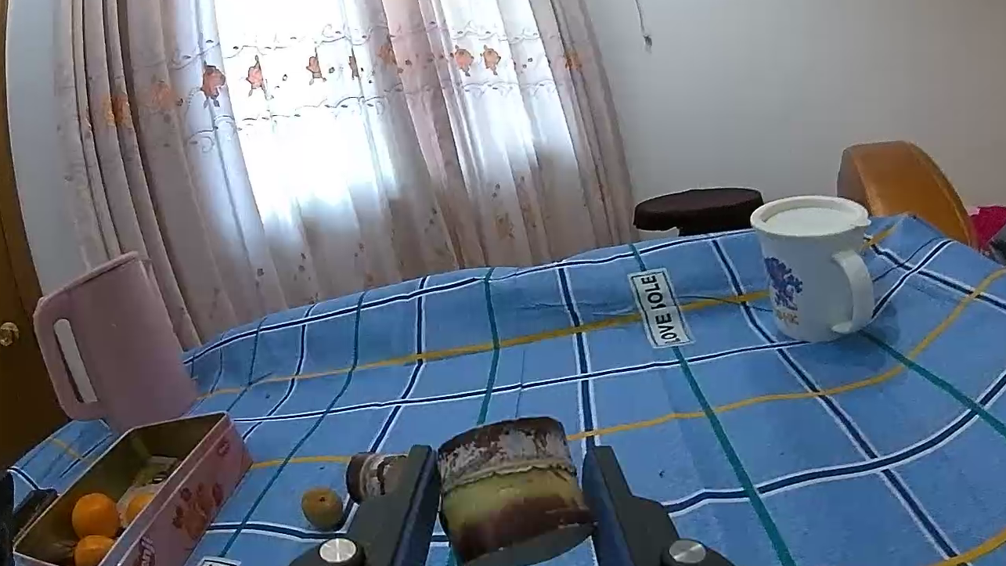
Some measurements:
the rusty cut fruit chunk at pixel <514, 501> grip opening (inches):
1.3
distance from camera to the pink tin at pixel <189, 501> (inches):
10.4
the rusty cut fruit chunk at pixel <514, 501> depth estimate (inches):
3.7
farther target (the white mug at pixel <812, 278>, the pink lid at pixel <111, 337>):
pink lid
